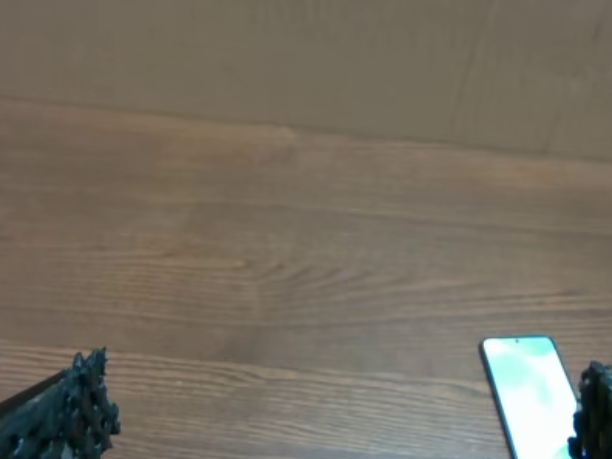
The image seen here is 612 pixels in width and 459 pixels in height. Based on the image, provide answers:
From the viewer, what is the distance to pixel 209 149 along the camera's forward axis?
68.9 centimetres

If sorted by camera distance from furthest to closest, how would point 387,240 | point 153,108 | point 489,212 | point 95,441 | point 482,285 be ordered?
point 153,108, point 489,212, point 387,240, point 482,285, point 95,441

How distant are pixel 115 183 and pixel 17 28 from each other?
25.7cm

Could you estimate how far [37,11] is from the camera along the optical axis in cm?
66.1

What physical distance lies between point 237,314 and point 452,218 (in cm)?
28.9

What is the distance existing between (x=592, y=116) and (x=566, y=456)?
0.475 metres

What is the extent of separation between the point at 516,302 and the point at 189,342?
13.41 inches

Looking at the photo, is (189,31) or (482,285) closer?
(482,285)

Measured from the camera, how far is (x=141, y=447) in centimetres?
41.9

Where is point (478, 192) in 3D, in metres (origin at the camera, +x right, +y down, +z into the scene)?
(0.230, -0.050, 0.653)

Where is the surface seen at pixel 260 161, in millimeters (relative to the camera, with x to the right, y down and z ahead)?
(-59, -91, 676)

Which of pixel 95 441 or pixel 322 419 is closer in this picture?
pixel 95 441

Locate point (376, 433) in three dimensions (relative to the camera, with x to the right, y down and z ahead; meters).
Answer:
(0.061, 0.174, 0.429)

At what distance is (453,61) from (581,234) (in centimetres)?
27.7

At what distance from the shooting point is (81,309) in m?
0.507

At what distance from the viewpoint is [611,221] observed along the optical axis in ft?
2.041

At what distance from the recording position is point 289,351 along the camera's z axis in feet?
1.578

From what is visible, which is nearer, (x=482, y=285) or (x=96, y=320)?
(x=96, y=320)

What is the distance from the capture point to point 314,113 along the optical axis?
2.356 ft

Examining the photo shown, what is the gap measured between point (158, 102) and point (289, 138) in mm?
195

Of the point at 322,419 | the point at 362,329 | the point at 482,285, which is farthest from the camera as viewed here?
the point at 482,285

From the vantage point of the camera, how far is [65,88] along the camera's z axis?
2.407 ft

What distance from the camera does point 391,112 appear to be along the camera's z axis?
2.305ft
